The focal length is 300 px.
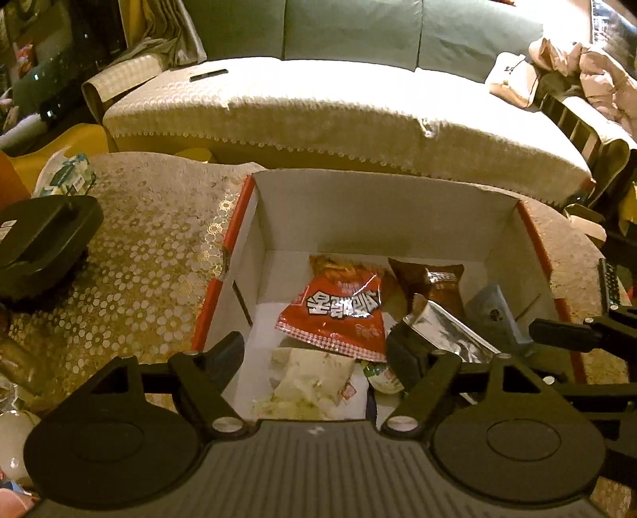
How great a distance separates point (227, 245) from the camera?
0.710ft

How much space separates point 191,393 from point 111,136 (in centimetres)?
141.1

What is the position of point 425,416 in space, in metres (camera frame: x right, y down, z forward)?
(0.026, 0.036, 0.061)

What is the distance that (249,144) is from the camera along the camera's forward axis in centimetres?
94.4

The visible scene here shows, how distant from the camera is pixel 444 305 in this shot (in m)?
0.246

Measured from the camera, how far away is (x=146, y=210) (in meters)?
0.406

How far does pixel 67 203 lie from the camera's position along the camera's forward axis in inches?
11.32

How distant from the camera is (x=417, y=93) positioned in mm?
874

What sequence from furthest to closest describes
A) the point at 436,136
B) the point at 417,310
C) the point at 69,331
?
the point at 436,136 → the point at 69,331 → the point at 417,310

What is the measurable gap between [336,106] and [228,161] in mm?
449

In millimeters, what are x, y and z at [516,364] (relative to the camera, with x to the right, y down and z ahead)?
(62, 30, 74)

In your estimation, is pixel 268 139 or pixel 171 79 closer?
pixel 268 139

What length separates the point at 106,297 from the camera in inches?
12.23

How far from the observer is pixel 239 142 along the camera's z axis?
0.944 metres

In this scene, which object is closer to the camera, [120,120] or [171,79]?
[120,120]

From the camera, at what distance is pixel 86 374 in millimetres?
246

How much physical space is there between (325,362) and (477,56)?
1449mm

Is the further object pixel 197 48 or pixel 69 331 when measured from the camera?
pixel 197 48

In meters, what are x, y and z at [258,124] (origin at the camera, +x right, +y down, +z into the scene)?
(-0.185, -0.462, 0.884)

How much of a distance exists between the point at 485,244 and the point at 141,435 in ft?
1.160

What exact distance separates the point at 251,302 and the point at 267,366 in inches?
2.53

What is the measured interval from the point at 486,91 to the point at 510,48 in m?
0.317

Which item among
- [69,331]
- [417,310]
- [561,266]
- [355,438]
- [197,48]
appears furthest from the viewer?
[197,48]
